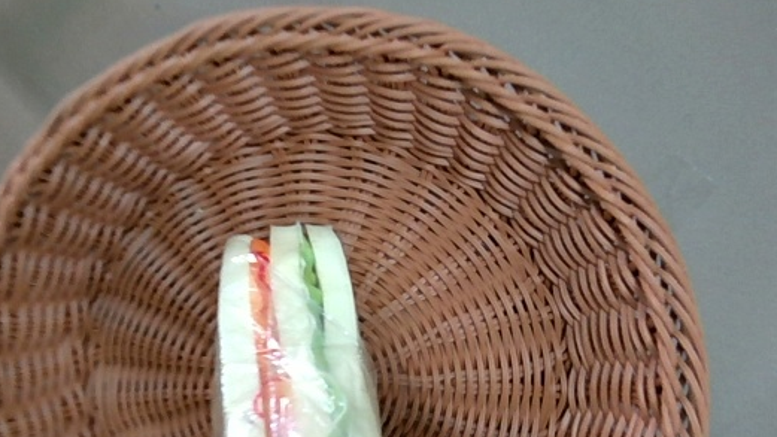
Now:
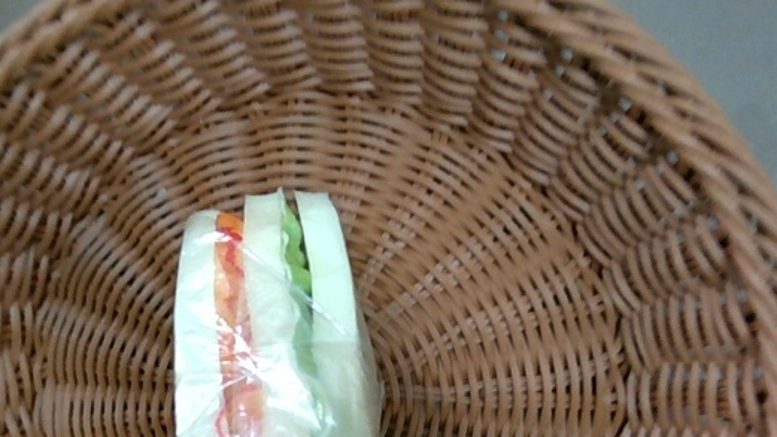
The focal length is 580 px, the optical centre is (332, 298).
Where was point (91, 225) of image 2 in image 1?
[139, 236]
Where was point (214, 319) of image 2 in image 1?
[250, 323]
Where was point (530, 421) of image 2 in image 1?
[491, 404]
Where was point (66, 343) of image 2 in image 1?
[116, 333]
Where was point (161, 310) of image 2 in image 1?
[197, 309]
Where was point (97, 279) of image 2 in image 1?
[144, 281]
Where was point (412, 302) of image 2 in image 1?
[400, 307]
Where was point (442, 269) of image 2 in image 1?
[424, 282]
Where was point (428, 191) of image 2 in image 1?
[416, 219]
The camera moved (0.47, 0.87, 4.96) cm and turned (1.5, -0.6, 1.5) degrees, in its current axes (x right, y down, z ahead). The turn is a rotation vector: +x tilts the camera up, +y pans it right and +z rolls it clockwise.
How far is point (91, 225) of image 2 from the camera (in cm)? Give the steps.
Same point in image 1: (139, 236)
Lens distortion: small
With the camera's turn undone = (139, 236) rotated by (-1.5, 0.6, -1.5) degrees = (145, 256)
Parallax in x = 145 − 91 = 54 px
Pixels from centre = 145 − 332 = -187 px
Depth = (focal length × move right − pixels from centre × move ahead) / parallax = (580 × 0.47 − (-187) × 4.96) / 54 = (272.6 − (-927.52)) / 54 = 1200.12 / 54 = 22.2 cm
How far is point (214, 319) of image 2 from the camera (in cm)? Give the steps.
Same point in image 1: (250, 323)
Lens distortion: small
With the camera's turn undone = (250, 323) rotated by (-1.5, 0.6, -1.5) degrees = (257, 340)
Parallax in x = 257 − 214 = 43 px
Pixels from centre = 257 − 332 = -75 px
Depth = (focal length × move right − pixels from centre × move ahead) / parallax = (580 × 0.47 − (-75) × 4.96) / 43 = (272.6 − (-372)) / 43 = 644.6 / 43 = 15.0 cm
